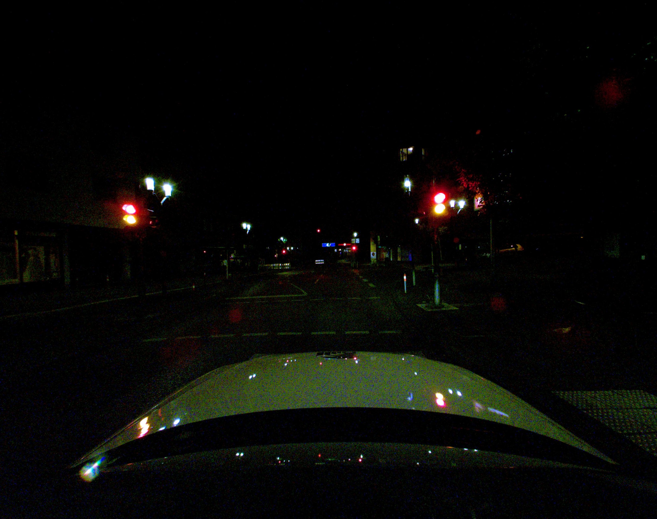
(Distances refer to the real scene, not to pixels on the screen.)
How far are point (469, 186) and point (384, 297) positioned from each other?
16.6ft

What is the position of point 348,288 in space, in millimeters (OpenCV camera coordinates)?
(748, 1484, 12159)

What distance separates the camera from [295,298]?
9635mm

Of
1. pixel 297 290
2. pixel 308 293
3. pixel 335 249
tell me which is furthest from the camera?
pixel 335 249

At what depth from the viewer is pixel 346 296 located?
9.73 meters

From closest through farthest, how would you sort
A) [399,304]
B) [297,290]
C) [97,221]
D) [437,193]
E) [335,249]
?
[437,193] → [399,304] → [297,290] → [97,221] → [335,249]

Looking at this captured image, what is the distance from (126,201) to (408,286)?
18263mm

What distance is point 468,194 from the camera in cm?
584

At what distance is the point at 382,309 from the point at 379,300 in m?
1.43

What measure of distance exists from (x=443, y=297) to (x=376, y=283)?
5.65 m

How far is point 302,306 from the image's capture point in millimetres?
7880

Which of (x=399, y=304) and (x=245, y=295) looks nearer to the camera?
(x=399, y=304)

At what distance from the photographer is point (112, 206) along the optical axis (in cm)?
1510

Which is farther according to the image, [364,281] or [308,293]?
[364,281]

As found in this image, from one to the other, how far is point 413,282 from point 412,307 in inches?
194

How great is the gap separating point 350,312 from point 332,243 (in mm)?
55983

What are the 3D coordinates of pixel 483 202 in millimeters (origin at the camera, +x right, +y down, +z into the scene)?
(2982, -1088, 4868)

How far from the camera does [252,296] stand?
1081cm

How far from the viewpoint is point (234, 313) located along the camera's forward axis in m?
7.34

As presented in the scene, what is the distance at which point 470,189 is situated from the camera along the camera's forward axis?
4.87m

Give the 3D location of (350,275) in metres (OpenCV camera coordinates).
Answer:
(1.50, 1.45, 21.15)

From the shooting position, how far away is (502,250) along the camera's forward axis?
1016 inches

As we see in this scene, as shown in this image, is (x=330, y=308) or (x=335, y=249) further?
(x=335, y=249)
